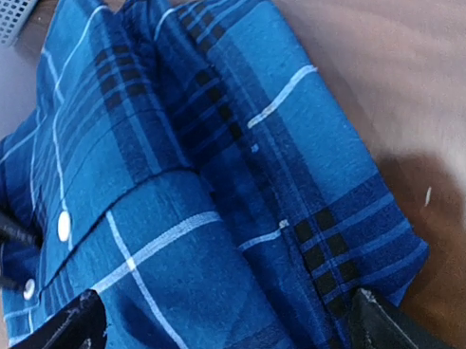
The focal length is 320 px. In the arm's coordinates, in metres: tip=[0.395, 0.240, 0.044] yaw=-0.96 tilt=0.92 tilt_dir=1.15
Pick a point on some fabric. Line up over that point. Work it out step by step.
Fabric: at (225, 198)
Going straight down, the gripper lands at: (228, 312)
Offset right in the picture ~ -0.010 m
Offset up in the picture ~ 0.040 m
Picture right, in the arm's axes = (cos(yaw), sin(yaw)) = (cos(-0.96), sin(-0.96)) = (0.574, -0.819)
Picture up, in the arm's axes = (-sin(yaw), cos(yaw)) = (0.819, 0.574)
Move = offset right * picture right + offset up * picture up = -0.010 * (0.574, -0.819) + 0.040 * (0.819, 0.574) = (0.027, 0.031) m
Goal = tip + move = (0.395, 0.240) + (0.027, 0.031) = (0.422, 0.271) m
Distance to move = sqrt(0.027**2 + 0.031**2) = 0.041 m
Lined up already (within 0.02 m)? 0.041 >= 0.02, so no
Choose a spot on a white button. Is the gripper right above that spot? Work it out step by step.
White button: at (29, 288)
Going straight down, the gripper lands at: (228, 312)
Offset right in the picture ~ -0.141 m
Offset up in the picture ~ -0.011 m, after correcting for the viewing angle (in raw pixels, the point is above the landing spot)
Picture right, in the arm's axes = (cos(yaw), sin(yaw)) = (cos(-0.96), sin(-0.96)) = (0.574, -0.819)
Picture up, in the arm's axes = (-sin(yaw), cos(yaw)) = (0.819, 0.574)
Move = offset right * picture right + offset up * picture up = -0.141 * (0.574, -0.819) + (-0.011) * (0.819, 0.574) = (-0.090, 0.109) m
Goal = tip + move = (0.395, 0.240) + (-0.090, 0.109) = (0.305, 0.349) m
Distance to move = sqrt((-0.090)**2 + 0.109**2) = 0.141 m
Lined up (within 0.02 m)? 0.141 >= 0.02, so no
